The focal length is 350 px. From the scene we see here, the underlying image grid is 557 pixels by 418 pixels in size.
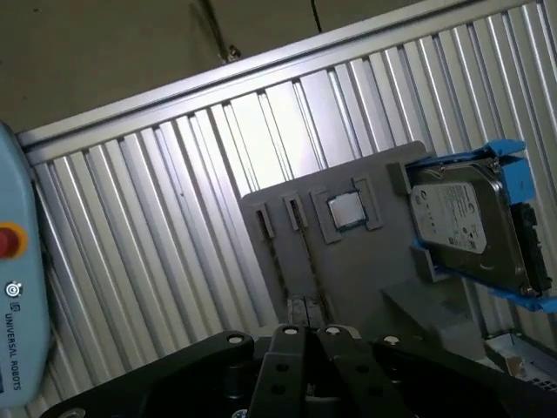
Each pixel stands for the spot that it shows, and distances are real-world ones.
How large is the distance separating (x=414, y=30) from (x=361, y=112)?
104mm

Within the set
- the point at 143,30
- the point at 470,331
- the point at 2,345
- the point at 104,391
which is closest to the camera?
the point at 104,391

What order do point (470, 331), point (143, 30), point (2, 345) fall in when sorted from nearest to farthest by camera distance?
point (470, 331) → point (2, 345) → point (143, 30)

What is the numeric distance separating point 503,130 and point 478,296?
0.617 ft

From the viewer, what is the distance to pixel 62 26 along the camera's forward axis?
3.567 ft

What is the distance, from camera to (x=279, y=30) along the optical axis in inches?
41.61

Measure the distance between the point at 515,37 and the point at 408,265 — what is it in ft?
0.897

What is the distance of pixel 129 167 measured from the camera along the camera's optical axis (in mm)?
370

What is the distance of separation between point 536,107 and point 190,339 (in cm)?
46.0

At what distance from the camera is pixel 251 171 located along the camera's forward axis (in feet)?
1.217

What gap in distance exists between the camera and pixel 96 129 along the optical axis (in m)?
0.366

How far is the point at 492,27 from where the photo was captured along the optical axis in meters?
0.368

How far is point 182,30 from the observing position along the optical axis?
1.094 metres

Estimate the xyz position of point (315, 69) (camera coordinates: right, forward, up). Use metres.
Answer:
(0.039, 0.365, 0.153)

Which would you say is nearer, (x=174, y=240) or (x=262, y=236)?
(x=262, y=236)

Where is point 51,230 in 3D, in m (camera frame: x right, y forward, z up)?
(-0.247, 0.369, -0.019)

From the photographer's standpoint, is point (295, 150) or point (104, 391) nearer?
point (104, 391)

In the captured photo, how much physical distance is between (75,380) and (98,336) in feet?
0.188

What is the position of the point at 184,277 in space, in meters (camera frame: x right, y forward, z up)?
(-0.104, 0.377, -0.070)

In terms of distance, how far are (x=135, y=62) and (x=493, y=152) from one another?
115.1 cm

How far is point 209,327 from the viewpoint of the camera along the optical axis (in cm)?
37.9

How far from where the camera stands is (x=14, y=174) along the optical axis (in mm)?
333
